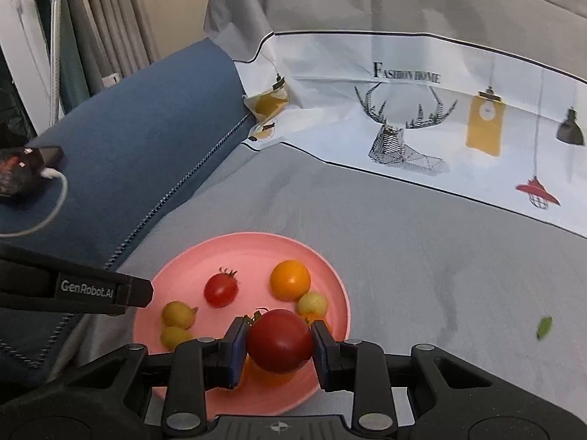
Question: Let me know whether the red tomato at (279, 340) exceeds 50 millimeters in width. Return a boolean.
Answer: False

Question: Which one is more in the foreground, the pink plate or the red tomato at (279, 340)?
Answer: The red tomato.

Question: distance camera the blue armrest
Answer: 357 millimeters.

